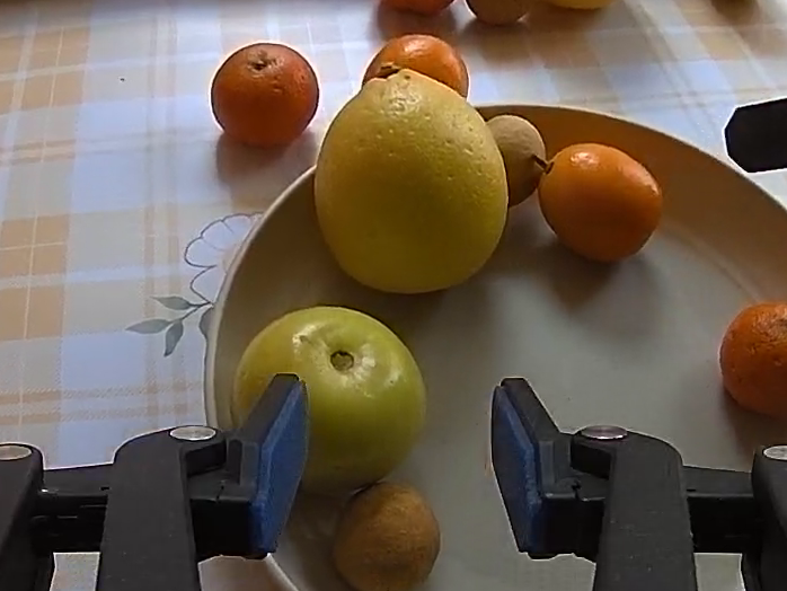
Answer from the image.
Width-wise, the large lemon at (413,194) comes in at 0.053 m.
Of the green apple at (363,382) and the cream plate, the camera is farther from the cream plate.
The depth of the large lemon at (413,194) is 0.226 m.
